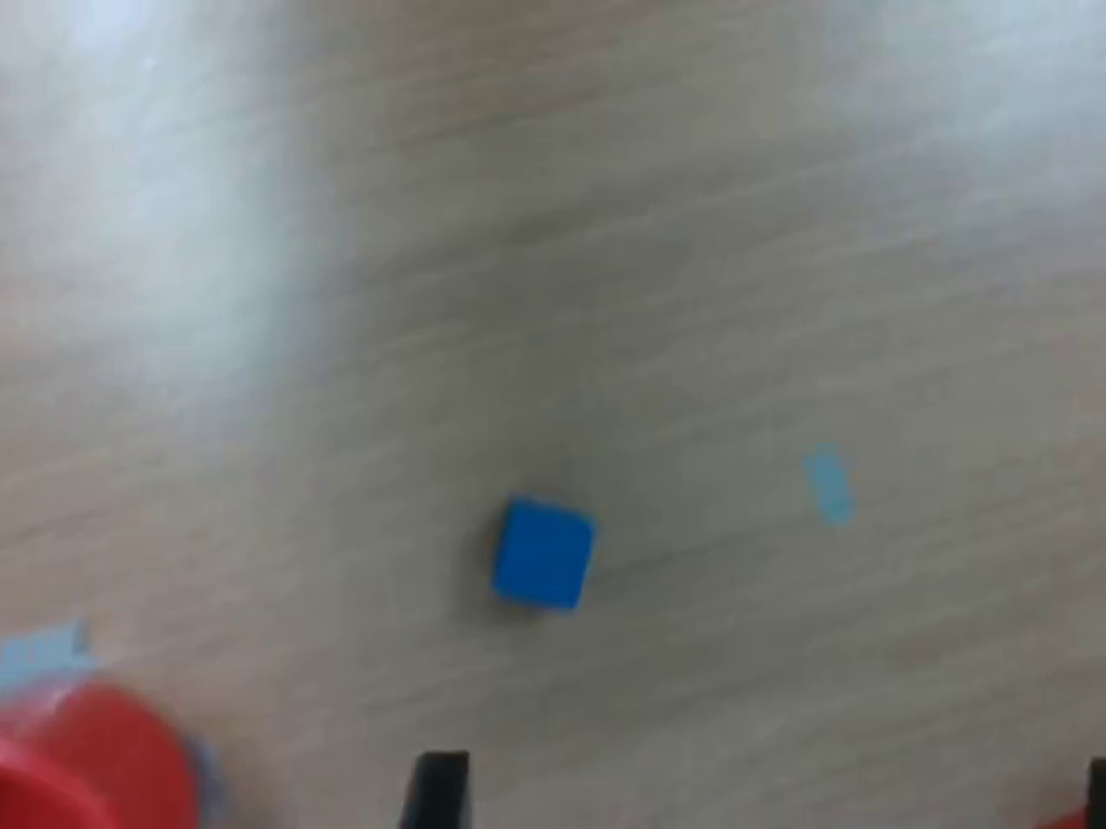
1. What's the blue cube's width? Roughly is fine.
1 inch
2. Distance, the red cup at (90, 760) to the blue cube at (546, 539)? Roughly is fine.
5 inches
